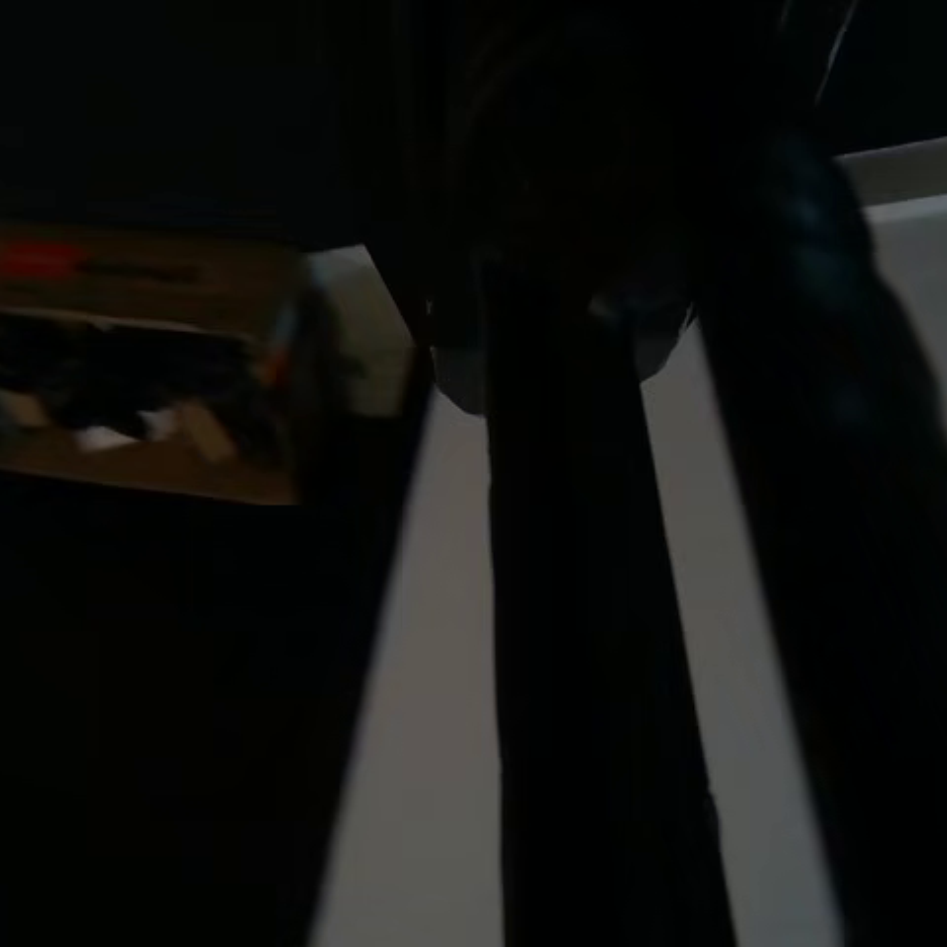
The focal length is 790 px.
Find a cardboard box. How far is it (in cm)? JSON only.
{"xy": [73, 275], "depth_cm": 80.5}
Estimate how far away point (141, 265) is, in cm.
81.4
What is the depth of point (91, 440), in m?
0.942
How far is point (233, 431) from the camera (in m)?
0.904
